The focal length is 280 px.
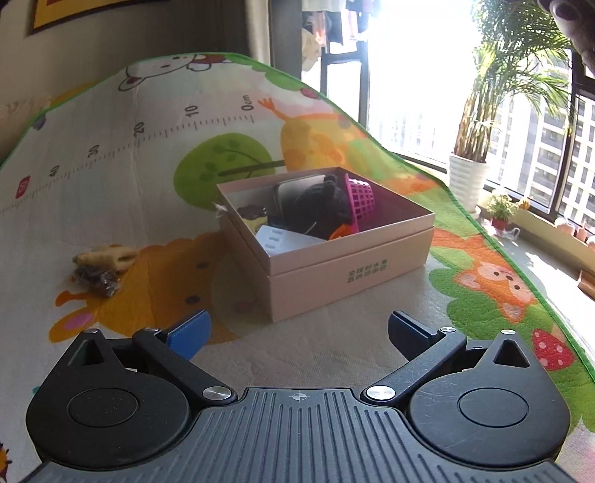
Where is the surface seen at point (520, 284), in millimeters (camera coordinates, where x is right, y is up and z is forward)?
(279, -50, 265)

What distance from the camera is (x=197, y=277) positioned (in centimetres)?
28.6

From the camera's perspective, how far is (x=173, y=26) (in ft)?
2.719

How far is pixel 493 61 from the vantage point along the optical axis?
106.4 cm

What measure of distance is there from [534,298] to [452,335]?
0.915ft

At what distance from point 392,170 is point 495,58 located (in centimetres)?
147.6

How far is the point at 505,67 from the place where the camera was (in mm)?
1037

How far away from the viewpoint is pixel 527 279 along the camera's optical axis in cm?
26.8

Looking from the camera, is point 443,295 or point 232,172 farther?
point 232,172

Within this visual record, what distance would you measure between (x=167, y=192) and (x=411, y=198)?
40.3 centimetres

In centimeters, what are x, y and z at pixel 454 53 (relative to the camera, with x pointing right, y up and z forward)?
(109.1, 134.2, 136.8)

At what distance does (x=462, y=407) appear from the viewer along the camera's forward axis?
4.7 cm

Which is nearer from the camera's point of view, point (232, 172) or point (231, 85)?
point (232, 172)

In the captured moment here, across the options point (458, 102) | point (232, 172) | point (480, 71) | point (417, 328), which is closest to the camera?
point (417, 328)

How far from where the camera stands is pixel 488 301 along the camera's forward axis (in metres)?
0.248

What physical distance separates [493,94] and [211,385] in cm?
191.7

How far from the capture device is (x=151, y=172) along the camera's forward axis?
14.80 inches
